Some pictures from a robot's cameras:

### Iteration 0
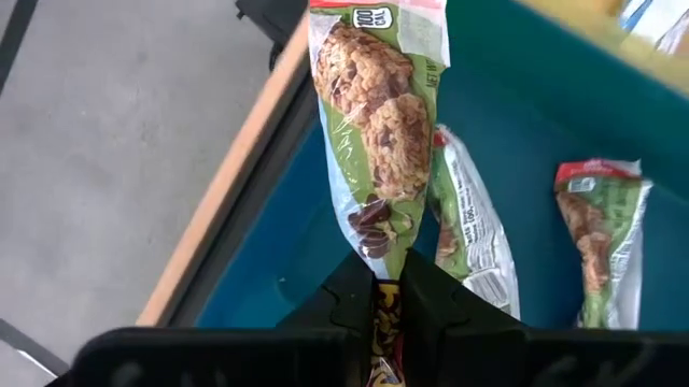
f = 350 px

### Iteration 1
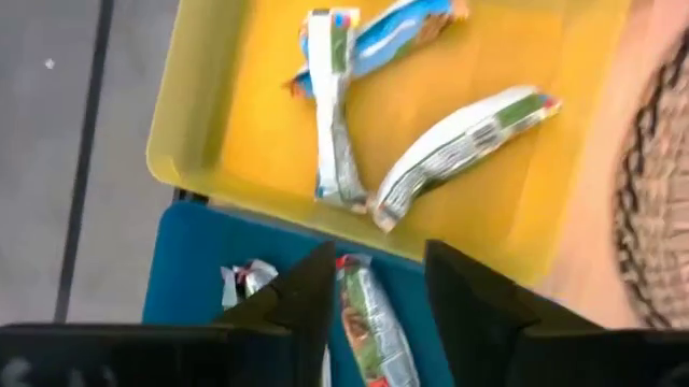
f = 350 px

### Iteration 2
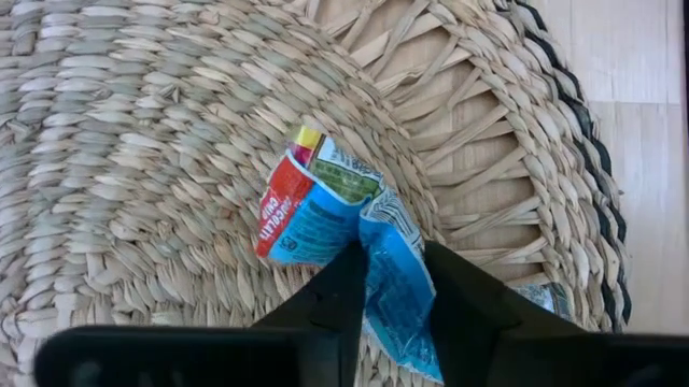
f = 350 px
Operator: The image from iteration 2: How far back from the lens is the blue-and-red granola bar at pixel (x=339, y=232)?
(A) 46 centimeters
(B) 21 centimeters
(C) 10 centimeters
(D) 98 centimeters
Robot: (C) 10 centimeters
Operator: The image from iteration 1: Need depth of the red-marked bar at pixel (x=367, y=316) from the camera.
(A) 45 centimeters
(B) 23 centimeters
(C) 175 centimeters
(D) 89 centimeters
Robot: (B) 23 centimeters
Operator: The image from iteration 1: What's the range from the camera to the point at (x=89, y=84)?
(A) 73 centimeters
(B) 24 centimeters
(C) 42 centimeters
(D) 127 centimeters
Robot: (D) 127 centimeters
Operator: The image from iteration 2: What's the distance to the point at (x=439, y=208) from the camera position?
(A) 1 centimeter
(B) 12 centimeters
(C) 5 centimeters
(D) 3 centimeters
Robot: (B) 12 centimeters
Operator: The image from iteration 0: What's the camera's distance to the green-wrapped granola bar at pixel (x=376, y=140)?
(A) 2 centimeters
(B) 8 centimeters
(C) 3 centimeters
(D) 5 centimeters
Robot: (B) 8 centimeters
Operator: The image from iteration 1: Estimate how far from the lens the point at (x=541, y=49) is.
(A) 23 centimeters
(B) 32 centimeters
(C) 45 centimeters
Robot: (A) 23 centimeters
